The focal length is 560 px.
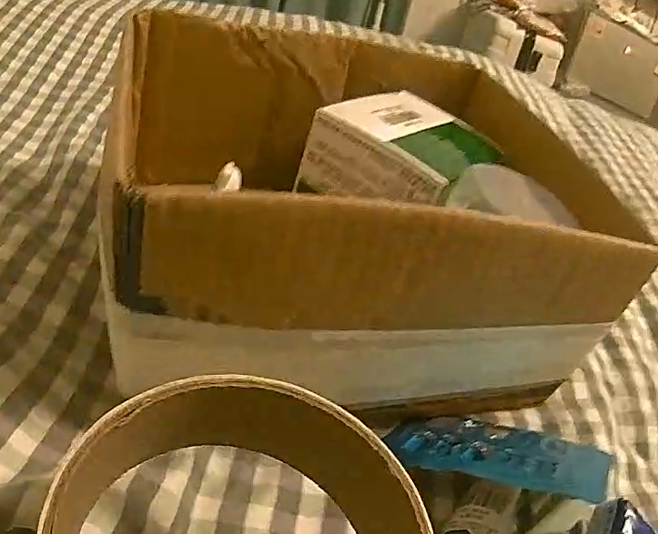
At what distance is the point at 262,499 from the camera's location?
0.591ft

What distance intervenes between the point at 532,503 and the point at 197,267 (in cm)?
15.2

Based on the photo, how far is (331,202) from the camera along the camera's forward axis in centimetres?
14.2

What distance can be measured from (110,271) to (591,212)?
211mm

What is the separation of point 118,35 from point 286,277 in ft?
1.402

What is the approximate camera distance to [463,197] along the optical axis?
233 millimetres

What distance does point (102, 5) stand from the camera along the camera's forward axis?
1.650ft

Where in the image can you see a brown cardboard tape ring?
(389, 493)

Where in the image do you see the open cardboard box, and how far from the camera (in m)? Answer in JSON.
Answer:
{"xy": [379, 275], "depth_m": 0.162}

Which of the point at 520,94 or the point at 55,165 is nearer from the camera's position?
the point at 55,165

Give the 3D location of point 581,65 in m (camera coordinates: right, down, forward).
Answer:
(0.879, -0.730, 1.722)

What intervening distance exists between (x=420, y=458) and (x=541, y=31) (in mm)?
1837

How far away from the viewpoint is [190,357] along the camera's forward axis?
16.4 cm

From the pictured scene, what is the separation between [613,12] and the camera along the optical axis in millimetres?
1713

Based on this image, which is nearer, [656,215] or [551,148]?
[551,148]

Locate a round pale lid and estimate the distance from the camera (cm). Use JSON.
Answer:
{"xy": [516, 193], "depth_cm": 24.0}

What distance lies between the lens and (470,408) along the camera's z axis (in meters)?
0.239

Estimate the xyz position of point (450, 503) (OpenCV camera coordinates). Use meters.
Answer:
(0.047, 0.085, 0.193)

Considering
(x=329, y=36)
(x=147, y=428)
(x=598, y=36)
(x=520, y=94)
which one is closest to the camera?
(x=147, y=428)

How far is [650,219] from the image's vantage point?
1.483ft
